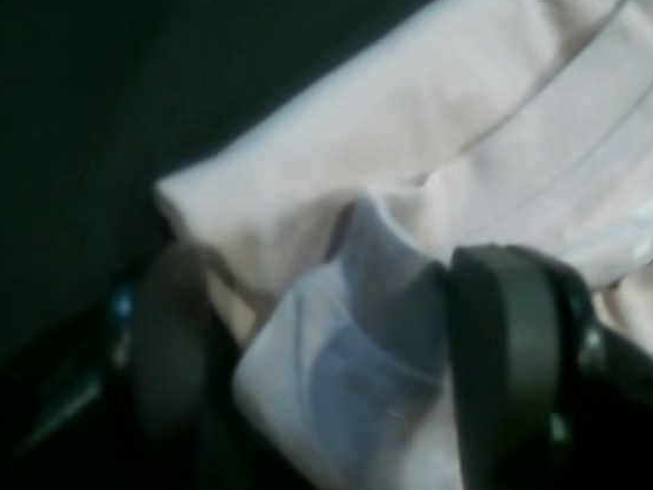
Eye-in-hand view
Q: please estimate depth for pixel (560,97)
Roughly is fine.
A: About 16 centimetres
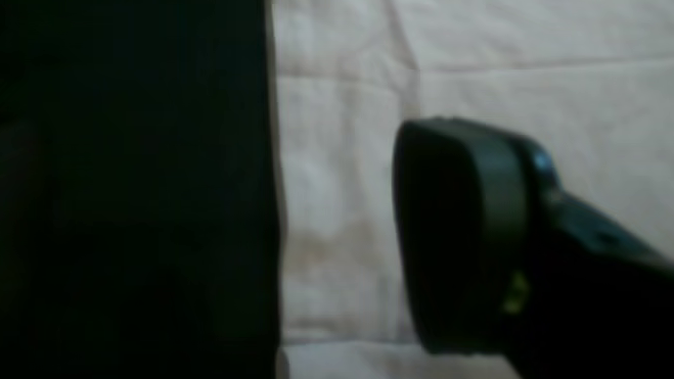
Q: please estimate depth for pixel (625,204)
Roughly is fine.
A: About 29 centimetres
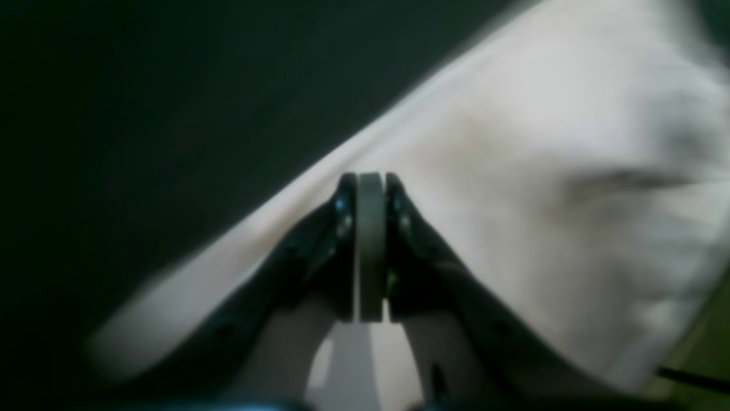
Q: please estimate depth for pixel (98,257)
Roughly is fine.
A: About 14 centimetres
